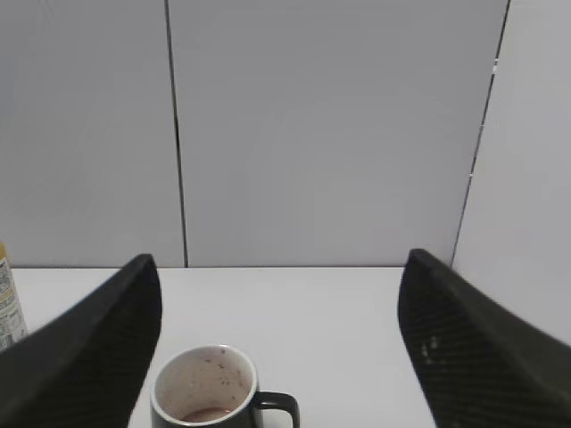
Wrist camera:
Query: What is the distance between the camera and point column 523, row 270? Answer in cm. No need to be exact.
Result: 47 centimetres
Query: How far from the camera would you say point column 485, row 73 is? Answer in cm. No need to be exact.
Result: 53 centimetres
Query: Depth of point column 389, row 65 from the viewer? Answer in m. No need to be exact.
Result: 0.53 metres
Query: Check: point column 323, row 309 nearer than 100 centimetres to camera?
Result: yes
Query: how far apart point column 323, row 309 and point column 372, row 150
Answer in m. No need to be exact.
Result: 0.21 metres
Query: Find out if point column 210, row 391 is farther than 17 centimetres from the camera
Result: yes
